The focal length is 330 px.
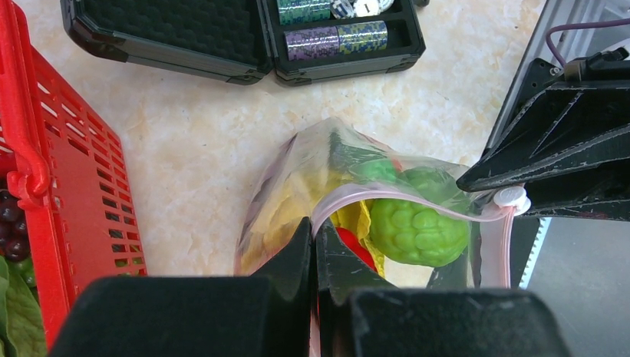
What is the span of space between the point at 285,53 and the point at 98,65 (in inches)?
10.32

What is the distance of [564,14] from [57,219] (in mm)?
748

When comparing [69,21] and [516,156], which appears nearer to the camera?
[516,156]

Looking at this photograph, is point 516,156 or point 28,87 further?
point 28,87

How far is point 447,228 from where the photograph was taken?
20.9cm

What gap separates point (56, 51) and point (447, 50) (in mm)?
570

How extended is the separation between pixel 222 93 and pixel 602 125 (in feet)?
1.377

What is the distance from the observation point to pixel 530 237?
0.478 meters

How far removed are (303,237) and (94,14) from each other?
31.0 cm

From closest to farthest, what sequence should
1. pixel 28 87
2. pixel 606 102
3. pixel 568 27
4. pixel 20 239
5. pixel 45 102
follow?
pixel 606 102 < pixel 28 87 < pixel 45 102 < pixel 20 239 < pixel 568 27

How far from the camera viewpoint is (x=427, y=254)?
214 mm

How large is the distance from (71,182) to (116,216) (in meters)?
0.097

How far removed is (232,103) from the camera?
46.7cm

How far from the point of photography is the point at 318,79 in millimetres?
466

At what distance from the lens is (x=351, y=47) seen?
1.442 feet

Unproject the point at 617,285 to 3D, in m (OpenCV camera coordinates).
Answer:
(0.447, 0.158, 0.482)

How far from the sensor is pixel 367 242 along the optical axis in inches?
9.13

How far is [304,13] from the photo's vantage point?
433 mm

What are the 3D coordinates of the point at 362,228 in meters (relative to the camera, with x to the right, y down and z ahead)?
(0.033, 0.034, 0.229)

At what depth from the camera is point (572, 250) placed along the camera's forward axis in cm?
48.4

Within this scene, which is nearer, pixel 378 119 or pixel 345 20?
pixel 345 20

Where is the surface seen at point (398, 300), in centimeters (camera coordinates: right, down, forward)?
(0.8, 1.2, 3.3)

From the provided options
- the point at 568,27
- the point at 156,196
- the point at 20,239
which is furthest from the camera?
the point at 568,27
